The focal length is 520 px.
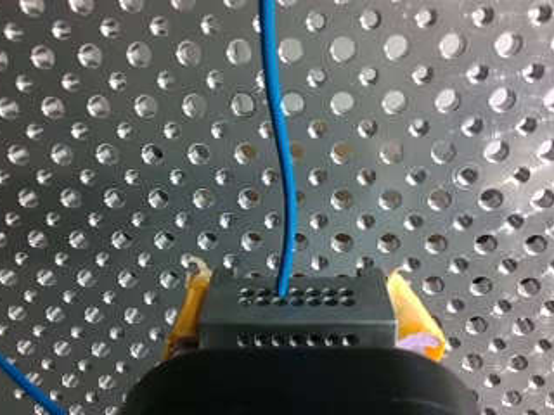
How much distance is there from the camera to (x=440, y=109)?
0.668ft

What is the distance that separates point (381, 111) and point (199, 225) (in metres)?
0.092

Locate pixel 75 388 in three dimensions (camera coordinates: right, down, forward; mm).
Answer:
(-105, 95, 273)

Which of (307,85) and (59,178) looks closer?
(307,85)

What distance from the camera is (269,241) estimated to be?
23.1 centimetres

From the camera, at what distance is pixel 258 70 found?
8.12 inches

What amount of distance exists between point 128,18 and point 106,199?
0.254ft

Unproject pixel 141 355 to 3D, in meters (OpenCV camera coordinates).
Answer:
(-0.068, 0.074, 0.262)

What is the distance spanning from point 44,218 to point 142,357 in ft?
0.272

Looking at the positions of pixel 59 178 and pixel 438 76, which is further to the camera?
pixel 59 178

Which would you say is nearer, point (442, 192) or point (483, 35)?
point (483, 35)

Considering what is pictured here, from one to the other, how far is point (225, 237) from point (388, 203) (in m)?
0.073

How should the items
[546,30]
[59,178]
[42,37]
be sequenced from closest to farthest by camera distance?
[546,30]
[42,37]
[59,178]

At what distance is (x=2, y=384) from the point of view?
27.8 cm

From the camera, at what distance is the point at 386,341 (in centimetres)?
10.5

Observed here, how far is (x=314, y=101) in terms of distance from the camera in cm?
20.8

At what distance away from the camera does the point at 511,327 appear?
232 millimetres

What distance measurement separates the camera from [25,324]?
26.2cm

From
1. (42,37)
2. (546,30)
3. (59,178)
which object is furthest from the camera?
(59,178)

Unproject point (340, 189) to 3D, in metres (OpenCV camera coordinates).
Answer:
(0.027, -0.008, 0.219)

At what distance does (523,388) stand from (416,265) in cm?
8.2

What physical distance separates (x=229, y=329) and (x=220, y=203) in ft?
0.416

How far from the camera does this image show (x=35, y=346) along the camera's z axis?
0.874 ft
